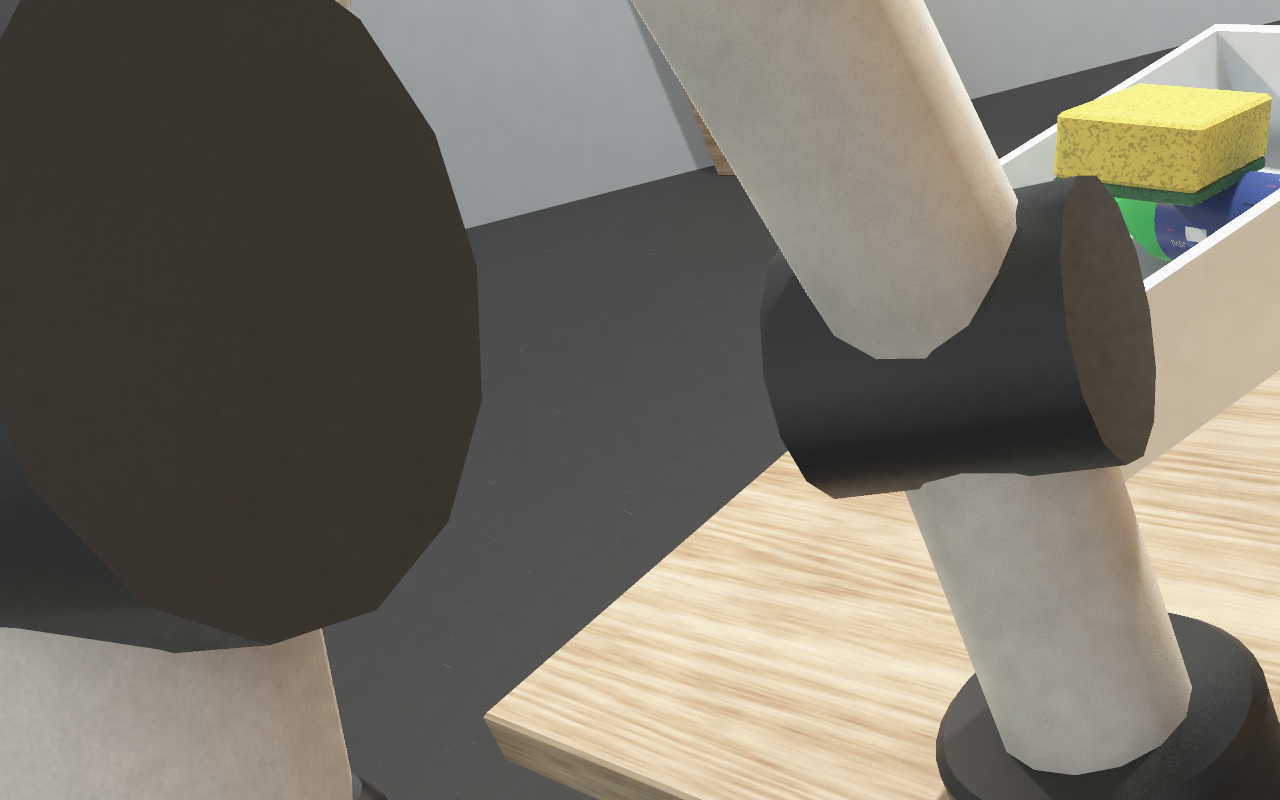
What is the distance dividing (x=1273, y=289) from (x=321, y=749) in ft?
2.140

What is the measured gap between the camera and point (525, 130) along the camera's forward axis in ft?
12.911

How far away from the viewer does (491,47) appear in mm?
3851

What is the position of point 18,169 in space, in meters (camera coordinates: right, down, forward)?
(-0.065, -0.024, 0.181)

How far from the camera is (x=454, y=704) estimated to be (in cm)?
228.2

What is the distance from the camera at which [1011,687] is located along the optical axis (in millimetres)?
562

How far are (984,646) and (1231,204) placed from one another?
0.383m

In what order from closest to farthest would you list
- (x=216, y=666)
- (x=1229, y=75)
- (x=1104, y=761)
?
(x=216, y=666), (x=1104, y=761), (x=1229, y=75)

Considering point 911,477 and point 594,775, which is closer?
point 911,477

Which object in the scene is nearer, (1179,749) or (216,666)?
(216,666)

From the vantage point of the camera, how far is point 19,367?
0.178 meters

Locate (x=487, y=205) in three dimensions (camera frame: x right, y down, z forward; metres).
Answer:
(-0.358, -0.456, 4.082)

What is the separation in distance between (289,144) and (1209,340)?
63.2 cm

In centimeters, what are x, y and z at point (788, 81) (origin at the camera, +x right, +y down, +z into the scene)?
(3.7, -8.0, 43.5)

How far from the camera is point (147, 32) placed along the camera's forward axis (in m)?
0.199

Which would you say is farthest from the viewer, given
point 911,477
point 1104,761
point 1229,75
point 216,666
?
point 1229,75

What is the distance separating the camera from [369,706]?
7.758 ft

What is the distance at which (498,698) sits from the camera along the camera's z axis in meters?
2.252

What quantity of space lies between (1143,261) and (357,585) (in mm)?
792

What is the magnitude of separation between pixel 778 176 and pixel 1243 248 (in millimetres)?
389

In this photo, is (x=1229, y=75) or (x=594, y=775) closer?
(x=594, y=775)

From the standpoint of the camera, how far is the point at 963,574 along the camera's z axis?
1.787 ft

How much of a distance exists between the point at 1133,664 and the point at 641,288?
2804mm
